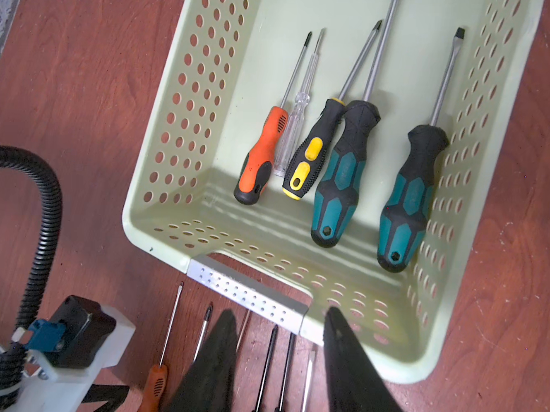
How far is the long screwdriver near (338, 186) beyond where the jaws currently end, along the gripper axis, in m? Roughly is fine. 0.12 m
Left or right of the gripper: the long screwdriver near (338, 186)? Right
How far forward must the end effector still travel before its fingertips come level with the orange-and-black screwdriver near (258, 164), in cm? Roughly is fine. 15 cm
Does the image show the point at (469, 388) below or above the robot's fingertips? Below
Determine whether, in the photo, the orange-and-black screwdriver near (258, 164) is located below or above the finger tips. Above
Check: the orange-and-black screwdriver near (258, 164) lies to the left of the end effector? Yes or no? Yes
